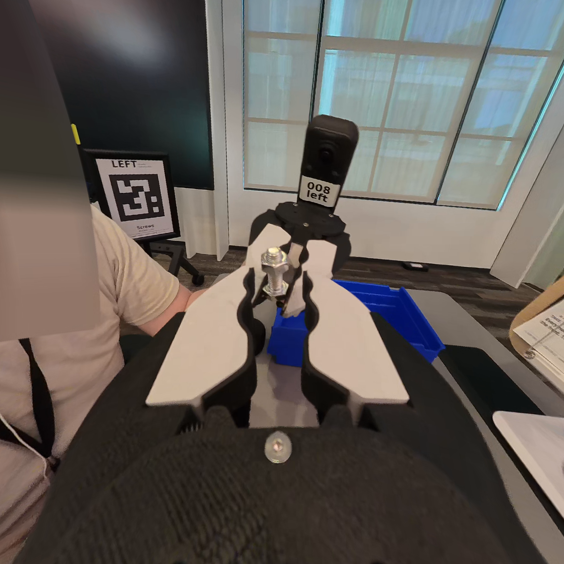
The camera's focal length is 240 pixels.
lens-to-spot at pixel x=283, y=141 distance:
2.62 m.
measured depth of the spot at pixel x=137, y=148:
1.30 m.
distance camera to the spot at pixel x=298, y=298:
0.16 m.
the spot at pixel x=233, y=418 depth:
0.36 m.
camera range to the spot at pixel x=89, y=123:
1.25 m.
